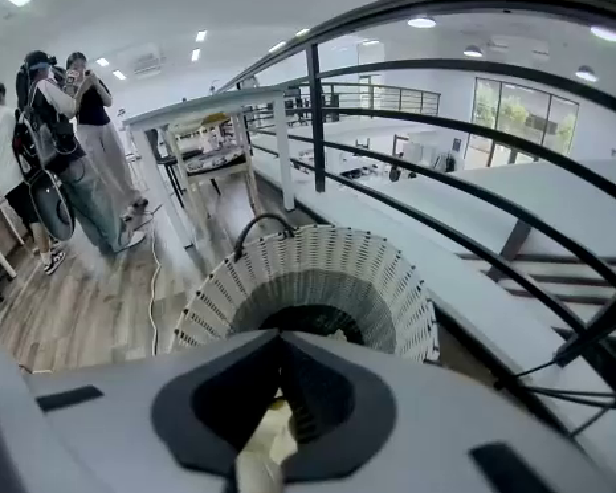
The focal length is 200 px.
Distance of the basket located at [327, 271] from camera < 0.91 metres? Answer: Yep
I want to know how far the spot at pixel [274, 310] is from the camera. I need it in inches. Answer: The depth is 21.0 inches.
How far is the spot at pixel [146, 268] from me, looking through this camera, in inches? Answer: It's 36.9 inches away.
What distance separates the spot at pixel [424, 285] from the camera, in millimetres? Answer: Its depth is about 329 millimetres.
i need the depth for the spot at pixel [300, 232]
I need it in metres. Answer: 0.441 metres.
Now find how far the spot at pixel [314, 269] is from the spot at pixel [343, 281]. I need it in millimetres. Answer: ~85 millimetres
